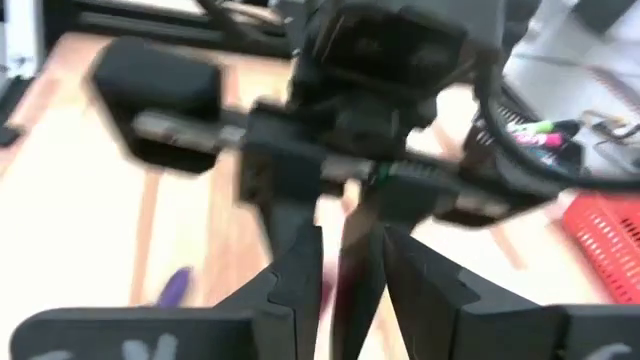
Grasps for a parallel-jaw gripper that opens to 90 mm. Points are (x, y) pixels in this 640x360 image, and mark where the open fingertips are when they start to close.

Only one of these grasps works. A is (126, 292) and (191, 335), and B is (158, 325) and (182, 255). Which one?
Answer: B

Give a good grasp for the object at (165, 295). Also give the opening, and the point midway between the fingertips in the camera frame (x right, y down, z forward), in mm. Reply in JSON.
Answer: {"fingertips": [[156, 278], [198, 298]], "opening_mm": 37, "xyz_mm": [-110, 82, 248]}

